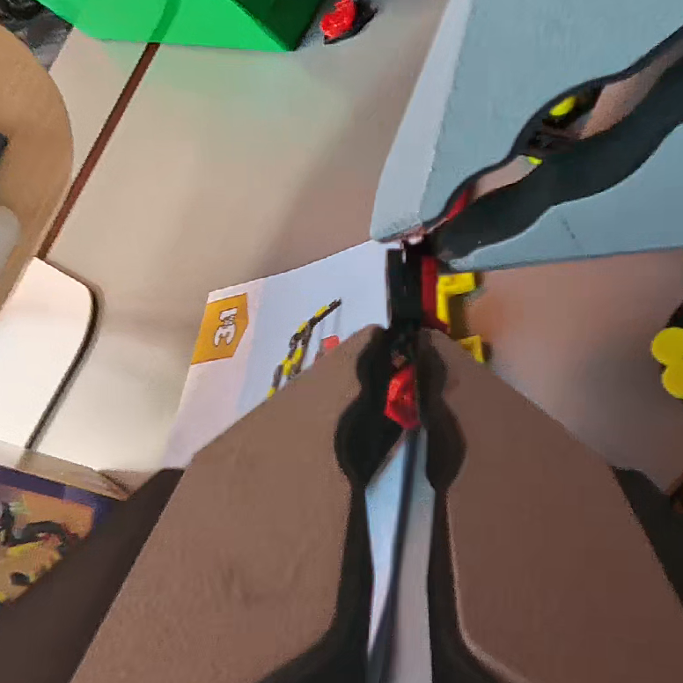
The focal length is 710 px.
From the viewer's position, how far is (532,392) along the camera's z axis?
0.545 ft

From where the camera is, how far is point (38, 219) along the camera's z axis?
283mm

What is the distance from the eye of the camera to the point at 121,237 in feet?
1.178

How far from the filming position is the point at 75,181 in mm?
430

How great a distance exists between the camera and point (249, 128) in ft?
1.036

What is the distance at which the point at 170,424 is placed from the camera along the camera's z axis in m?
0.263

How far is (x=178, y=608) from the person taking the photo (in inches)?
2.97

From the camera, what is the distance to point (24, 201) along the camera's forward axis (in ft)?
0.923
